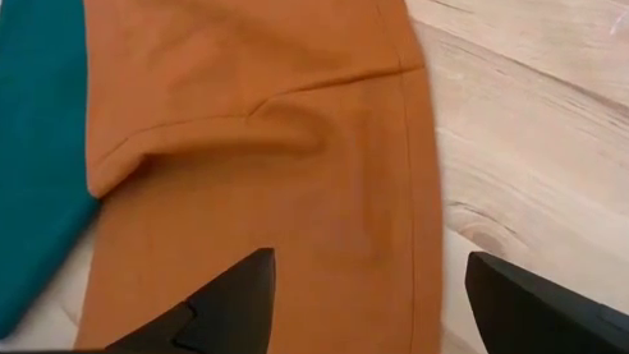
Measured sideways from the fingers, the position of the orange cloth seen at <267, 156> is 1.8 inches left.
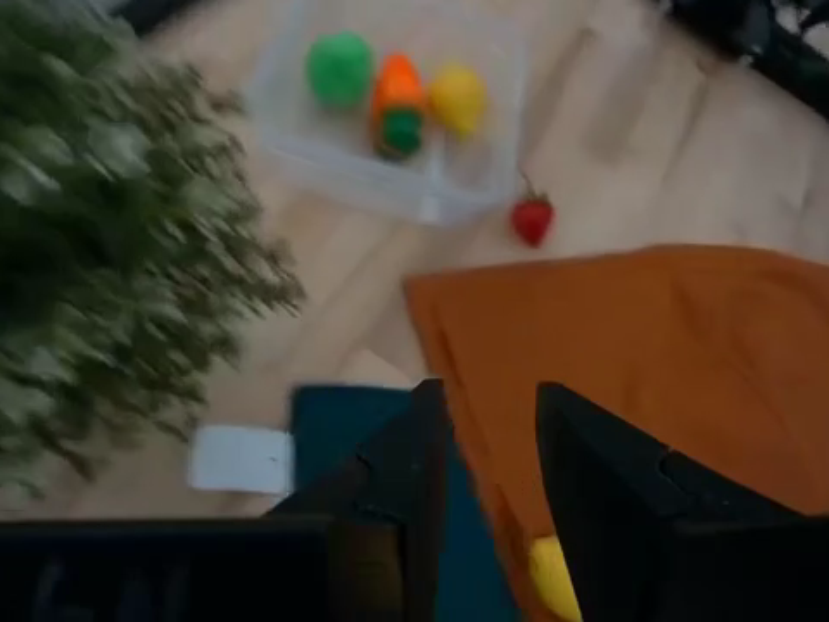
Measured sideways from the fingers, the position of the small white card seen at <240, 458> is 4.8 inches left.
